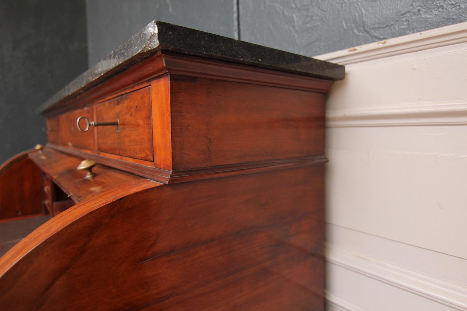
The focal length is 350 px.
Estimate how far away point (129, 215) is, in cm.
42.9
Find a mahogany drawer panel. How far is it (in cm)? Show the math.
Location: (128, 125)
Endpoints: (125, 156), (129, 92)
Size in pixels = √((129 − 125)² + (156 − 92)²) = 64 px
Physical size ≈ 10.0 cm
Depth = focal length × physical size / size in pixels = 350 × 10.0 / 64 = 54.7 cm
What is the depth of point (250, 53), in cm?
48.4
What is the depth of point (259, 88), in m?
0.54
